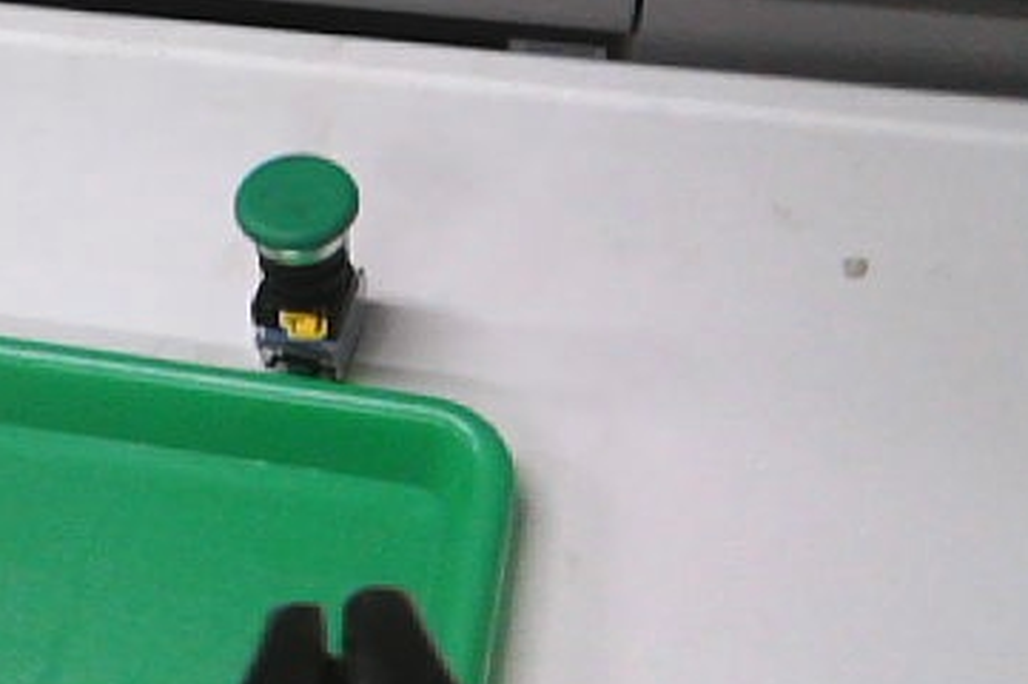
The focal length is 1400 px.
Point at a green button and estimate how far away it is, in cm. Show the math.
Location: (294, 200)
Opposite edges: (237, 203), (357, 203)
Size in the image = 357 - 237 = 120 px
True size ≈ 3.6 cm
Distance from the camera = focal length * true size / size in the image = 1400 * 3.6 / 120 = 42.0 cm
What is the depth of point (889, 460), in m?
0.45
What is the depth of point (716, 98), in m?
0.54
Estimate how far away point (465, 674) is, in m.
0.38
